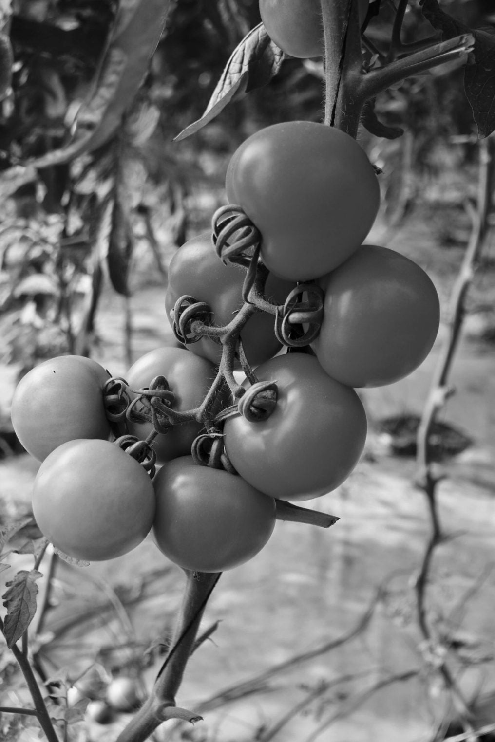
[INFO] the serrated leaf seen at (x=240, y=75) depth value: 0.56 m
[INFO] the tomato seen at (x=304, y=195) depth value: 0.46 m
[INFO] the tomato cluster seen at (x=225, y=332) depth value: 0.50 m
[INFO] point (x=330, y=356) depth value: 0.48 m
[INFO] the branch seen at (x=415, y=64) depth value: 0.48 m
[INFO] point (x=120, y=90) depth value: 0.51 m
